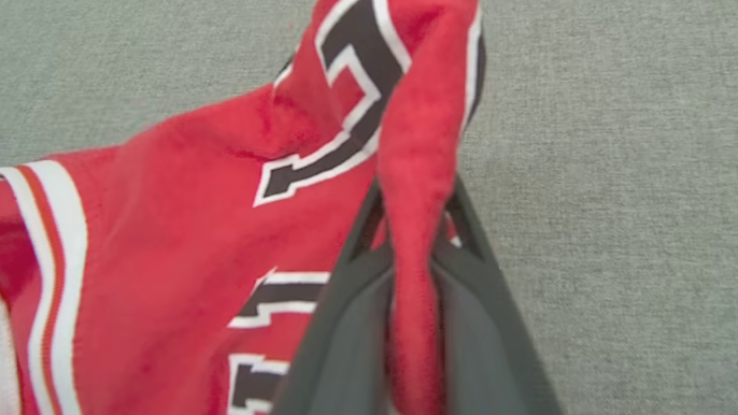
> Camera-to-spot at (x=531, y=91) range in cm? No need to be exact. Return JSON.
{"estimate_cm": 21}
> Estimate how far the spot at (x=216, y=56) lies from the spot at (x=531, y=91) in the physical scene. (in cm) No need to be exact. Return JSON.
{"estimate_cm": 16}
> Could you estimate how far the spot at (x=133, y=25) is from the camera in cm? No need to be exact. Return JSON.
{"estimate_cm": 29}
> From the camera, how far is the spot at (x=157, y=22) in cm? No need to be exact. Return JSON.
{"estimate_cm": 29}
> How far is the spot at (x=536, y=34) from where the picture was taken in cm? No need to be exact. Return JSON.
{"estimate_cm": 23}
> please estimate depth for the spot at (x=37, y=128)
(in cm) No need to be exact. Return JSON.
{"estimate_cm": 27}
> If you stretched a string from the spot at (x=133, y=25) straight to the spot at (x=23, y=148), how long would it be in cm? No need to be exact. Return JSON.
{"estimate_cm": 9}
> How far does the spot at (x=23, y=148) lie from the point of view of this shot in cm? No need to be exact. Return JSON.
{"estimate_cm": 27}
